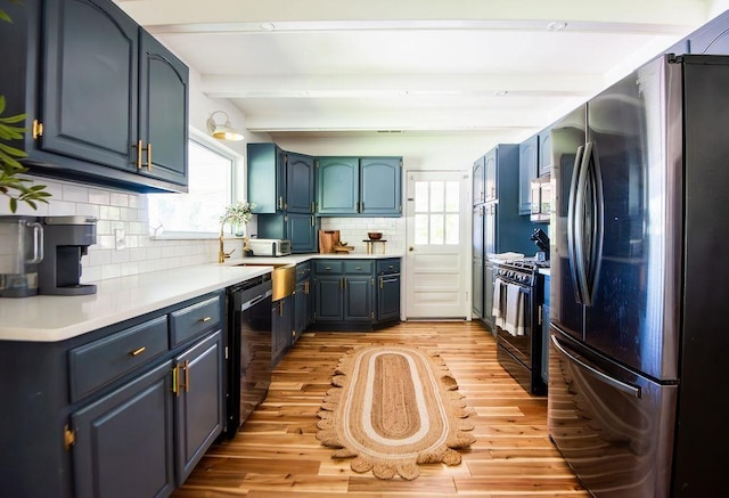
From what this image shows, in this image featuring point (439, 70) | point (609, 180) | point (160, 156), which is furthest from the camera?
point (439, 70)

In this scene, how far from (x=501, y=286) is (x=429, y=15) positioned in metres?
2.09

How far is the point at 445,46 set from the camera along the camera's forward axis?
102 inches

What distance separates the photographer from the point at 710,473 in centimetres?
119

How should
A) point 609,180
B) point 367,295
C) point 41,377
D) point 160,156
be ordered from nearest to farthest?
point 41,377 → point 609,180 → point 160,156 → point 367,295

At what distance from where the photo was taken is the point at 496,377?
9.19 ft

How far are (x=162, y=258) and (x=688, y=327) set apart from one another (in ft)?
9.21

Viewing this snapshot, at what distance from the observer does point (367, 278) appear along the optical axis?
4.12m

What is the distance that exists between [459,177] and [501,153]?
951 mm

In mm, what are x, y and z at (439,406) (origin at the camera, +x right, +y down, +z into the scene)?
(505, 1063, 2309)

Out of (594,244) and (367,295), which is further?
(367,295)

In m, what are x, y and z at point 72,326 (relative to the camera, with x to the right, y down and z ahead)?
(-0.78, 0.21, 0.91)

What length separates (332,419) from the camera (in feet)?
6.99

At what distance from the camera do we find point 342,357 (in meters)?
3.27

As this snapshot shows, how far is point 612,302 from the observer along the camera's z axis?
53.2 inches

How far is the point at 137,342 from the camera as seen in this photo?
3.78 ft

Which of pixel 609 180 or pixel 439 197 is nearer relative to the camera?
pixel 609 180

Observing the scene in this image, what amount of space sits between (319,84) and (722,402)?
318 centimetres

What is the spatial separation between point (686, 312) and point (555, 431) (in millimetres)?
1021

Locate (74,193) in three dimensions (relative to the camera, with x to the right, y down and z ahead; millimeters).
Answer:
(-1462, -282, 1722)

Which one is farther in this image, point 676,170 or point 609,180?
point 609,180

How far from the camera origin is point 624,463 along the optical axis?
131cm

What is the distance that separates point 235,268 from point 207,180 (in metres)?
1.31
